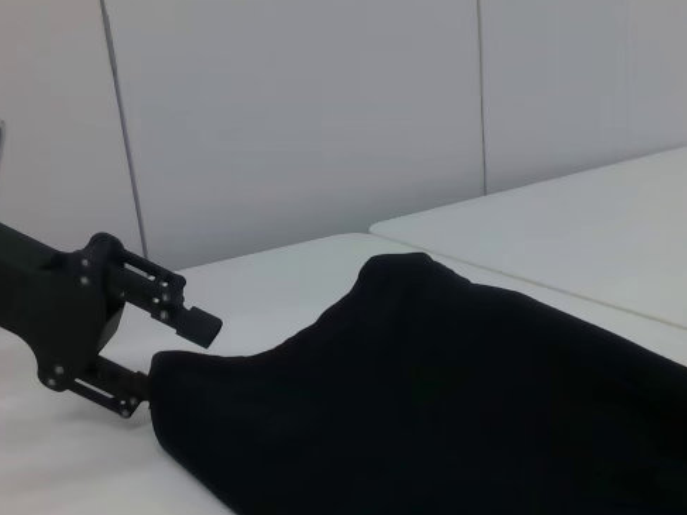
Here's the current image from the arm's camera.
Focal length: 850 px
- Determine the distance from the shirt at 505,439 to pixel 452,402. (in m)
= 0.047
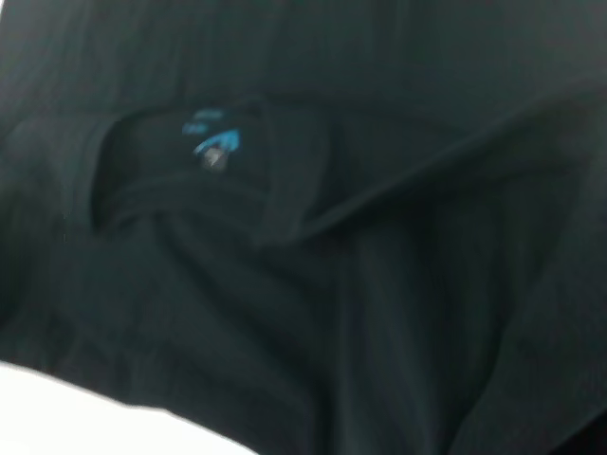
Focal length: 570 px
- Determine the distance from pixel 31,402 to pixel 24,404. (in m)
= 0.008
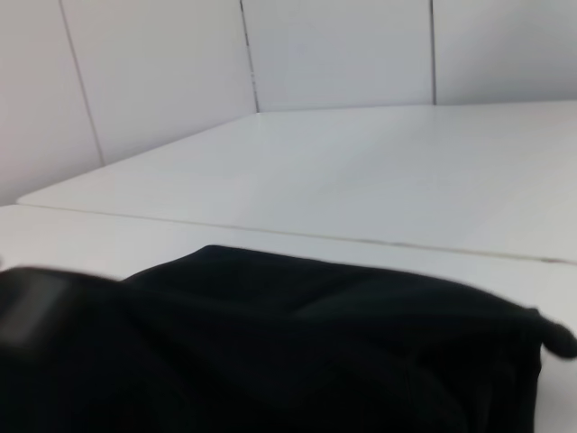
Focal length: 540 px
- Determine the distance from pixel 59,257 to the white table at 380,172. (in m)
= 0.363
